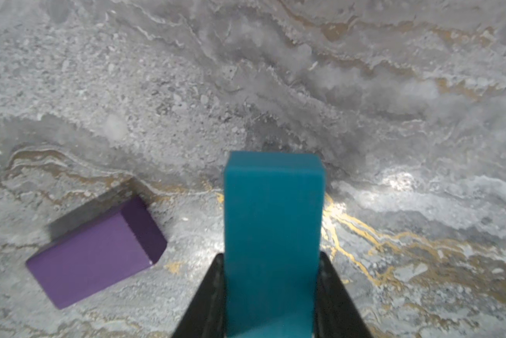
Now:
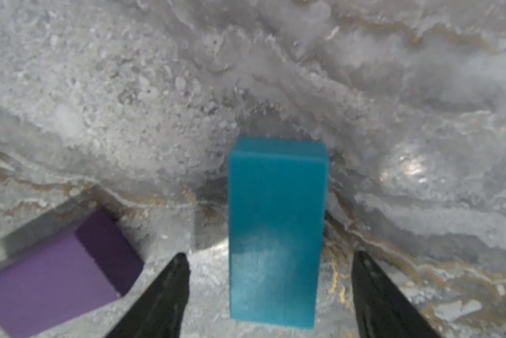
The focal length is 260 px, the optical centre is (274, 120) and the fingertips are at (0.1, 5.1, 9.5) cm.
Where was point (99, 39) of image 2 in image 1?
[145, 67]
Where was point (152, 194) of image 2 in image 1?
[178, 184]
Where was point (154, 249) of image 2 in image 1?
[176, 229]
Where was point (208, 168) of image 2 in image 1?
[222, 163]
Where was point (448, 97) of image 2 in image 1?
[393, 110]
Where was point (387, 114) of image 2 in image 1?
[352, 122]
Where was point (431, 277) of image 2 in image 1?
[389, 246]
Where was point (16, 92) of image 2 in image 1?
[76, 105]
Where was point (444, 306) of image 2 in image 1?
[400, 269]
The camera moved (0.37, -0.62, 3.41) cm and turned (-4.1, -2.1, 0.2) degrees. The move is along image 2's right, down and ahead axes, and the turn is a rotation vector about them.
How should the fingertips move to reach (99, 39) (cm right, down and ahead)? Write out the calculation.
In image 1: (145, 67)
Lens distortion: small
Without the rotation = (145, 67) rotated by (4.1, 2.1, -0.2) degrees = (154, 49)
Disparity in x = 154 - 99 = 55 px
Pixels from centre = 154 - 274 = -120 px
Depth = (focal length * move right - pixels from centre * move ahead) / disparity = (260 * 0.37 - (-120) * 3.41) / 55 = (96.2 - (-409.2)) / 55 = 505.4 / 55 = 9.2 cm
Right of the camera ~ -6.2 cm
Down from the camera ~ -2.6 cm
Offset = (right, down, depth) - fingertips = (-6.2, -2.6, 9.2) - (0.1, 5.1, 9.5) = (-6.3, -7.7, -0.3) cm
Between the fingers? no
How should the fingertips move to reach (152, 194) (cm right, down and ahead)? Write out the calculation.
In image 1: (178, 184)
Lens distortion: small
Without the rotation = (178, 184) rotated by (4.1, 2.1, -0.2) degrees = (190, 164)
Disparity in x = 190 - 152 = 38 px
Pixels from centre = 190 - 274 = -84 px
Depth = (focal length * move right - pixels from centre * move ahead) / disparity = (260 * 0.37 - (-84) * 3.41) / 38 = (96.2 - (-286.44)) / 38 = 382.64 / 38 = 10.1 cm
Right of the camera ~ -4.7 cm
Down from the camera ~ 2.7 cm
Offset = (right, down, depth) - fingertips = (-4.7, 2.7, 10.1) - (0.1, 5.1, 9.5) = (-4.8, -2.4, 0.6) cm
Between the fingers? no
